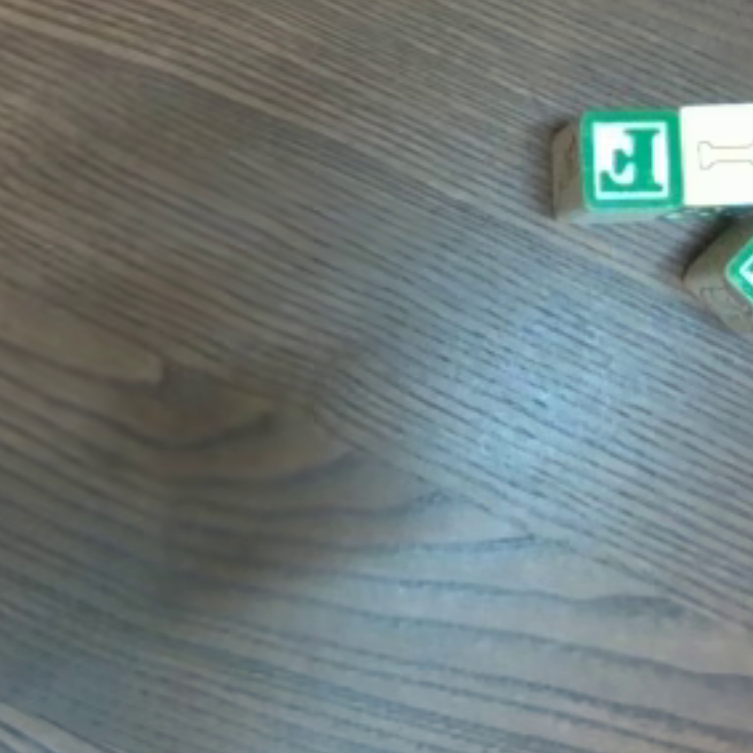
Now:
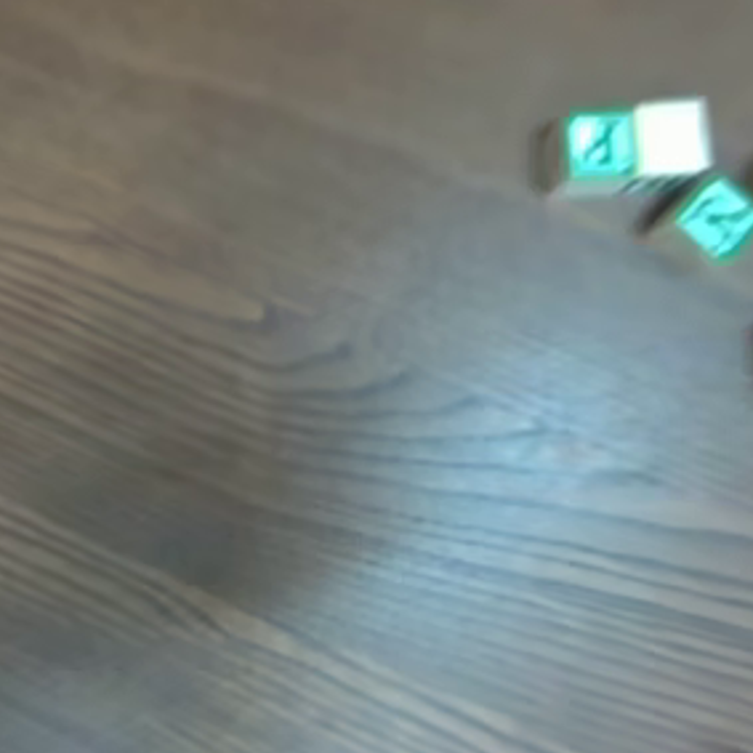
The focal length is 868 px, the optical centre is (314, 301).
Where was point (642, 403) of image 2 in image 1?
[665, 504]
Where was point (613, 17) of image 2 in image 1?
out of view
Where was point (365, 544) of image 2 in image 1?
[288, 682]
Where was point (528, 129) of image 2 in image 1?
[529, 123]
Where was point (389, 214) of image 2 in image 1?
[336, 237]
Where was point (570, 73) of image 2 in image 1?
[588, 46]
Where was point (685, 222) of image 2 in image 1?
[743, 274]
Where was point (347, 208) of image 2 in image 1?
[278, 228]
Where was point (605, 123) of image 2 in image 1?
[638, 132]
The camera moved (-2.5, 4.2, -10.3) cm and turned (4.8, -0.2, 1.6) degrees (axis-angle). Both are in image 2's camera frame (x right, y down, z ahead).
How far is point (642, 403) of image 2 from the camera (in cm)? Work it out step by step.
Same point in image 1: (665, 504)
Lens distortion: small
Without the rotation = (665, 504) rotated by (-4.8, 0.2, -1.6) degrees = (683, 572)
Shift in y = 572 − 403 = 169 px
Pixels from centre = 572 − 301 = 271 px
Depth = (focal length × move down − pixels from centre × move ahead) ÷ shift = (868 × 4.2 − 271 × (-10.3)) ÷ 169 = (3645.6 − (-2791.3)) ÷ 169 = 6436.9 ÷ 169 = 38.1 cm
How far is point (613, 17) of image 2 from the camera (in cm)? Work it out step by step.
Same point in image 1: out of view, so can't triangulate
Estimated depth ≈ 40.4 cm
